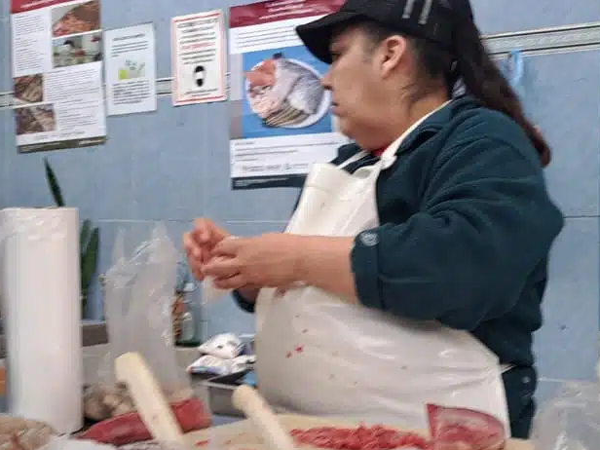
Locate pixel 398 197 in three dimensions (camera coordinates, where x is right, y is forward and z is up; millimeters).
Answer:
(178, 1816, 49)

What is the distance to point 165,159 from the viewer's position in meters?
4.11

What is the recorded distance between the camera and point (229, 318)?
157 inches

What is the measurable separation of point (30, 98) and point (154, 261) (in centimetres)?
298

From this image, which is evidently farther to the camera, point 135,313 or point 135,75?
point 135,75

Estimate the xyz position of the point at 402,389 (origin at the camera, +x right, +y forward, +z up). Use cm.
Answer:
(17, 168, -28)

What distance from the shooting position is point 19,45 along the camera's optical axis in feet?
14.8

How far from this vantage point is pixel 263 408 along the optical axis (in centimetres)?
128

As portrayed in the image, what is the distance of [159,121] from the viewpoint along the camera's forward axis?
4129 millimetres

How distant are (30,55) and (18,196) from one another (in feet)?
2.08

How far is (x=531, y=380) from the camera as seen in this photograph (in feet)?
6.11

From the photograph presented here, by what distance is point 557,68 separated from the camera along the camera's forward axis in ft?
10.4

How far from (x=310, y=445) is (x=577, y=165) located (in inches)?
78.9

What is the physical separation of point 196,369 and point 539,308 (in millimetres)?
1883

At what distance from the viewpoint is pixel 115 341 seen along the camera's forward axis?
1762mm

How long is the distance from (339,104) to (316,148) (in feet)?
5.97

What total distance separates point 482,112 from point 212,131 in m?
2.34

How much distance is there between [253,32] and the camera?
3882 millimetres

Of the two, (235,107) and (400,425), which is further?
(235,107)

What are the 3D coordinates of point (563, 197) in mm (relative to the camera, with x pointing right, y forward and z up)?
(822, 3159, 84)
